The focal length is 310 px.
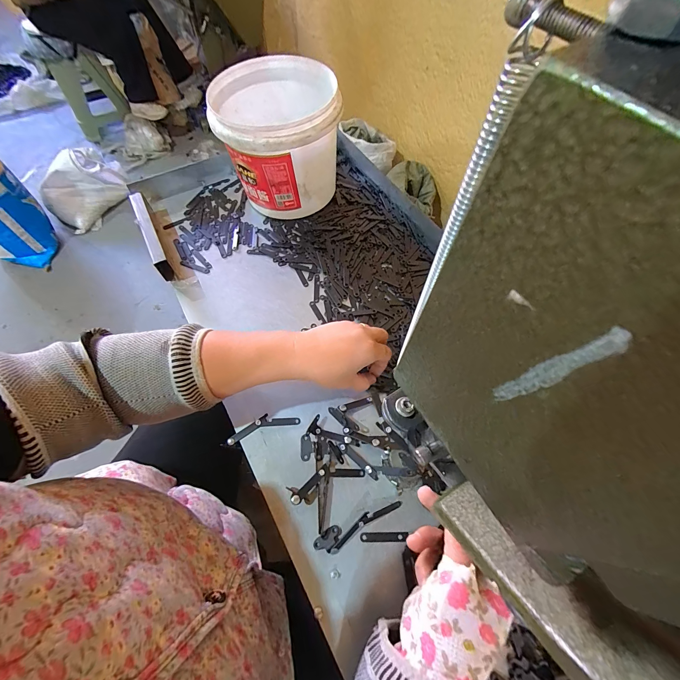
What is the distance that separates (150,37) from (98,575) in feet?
8.348

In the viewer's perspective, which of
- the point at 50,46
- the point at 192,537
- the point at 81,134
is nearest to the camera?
the point at 192,537

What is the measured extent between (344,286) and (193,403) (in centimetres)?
26.3

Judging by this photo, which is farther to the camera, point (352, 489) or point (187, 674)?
point (352, 489)

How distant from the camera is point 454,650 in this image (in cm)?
19.7

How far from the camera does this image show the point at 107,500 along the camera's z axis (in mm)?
241

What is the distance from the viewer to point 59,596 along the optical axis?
0.162 meters

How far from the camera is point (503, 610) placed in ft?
0.705

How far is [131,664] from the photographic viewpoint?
16.9cm

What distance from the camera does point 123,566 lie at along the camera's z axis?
0.201 m

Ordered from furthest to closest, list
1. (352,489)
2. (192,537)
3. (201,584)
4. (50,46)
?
(50,46) > (352,489) > (192,537) > (201,584)

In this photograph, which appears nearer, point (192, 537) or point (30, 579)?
point (30, 579)

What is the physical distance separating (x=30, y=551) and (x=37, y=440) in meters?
0.095

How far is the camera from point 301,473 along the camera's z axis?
0.341 meters

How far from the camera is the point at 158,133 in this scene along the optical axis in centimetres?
182.3

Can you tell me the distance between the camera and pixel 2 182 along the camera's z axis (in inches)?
50.16

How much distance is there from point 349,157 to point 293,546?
2.095 ft

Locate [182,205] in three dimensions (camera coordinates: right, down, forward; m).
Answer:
(-0.284, -0.242, 0.550)

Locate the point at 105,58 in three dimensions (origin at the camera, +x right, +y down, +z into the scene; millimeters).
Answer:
(-1254, -1503, 1633)

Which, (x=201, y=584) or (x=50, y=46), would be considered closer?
(x=201, y=584)

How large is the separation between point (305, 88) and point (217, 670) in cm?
68.9

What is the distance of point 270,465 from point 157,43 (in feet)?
8.458

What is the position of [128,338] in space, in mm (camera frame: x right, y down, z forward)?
(-202, -1, 292)
